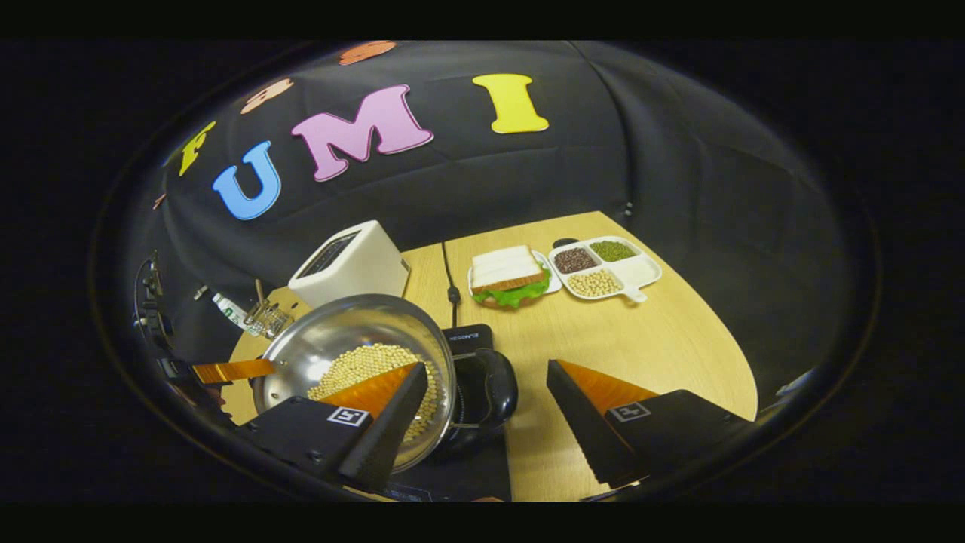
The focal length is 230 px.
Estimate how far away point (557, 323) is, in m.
0.269
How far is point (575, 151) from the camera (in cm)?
52.2
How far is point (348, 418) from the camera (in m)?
0.063
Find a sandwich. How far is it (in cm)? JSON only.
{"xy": [510, 277], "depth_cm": 29.5}
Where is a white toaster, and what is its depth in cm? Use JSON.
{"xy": [356, 265], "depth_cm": 29.2}
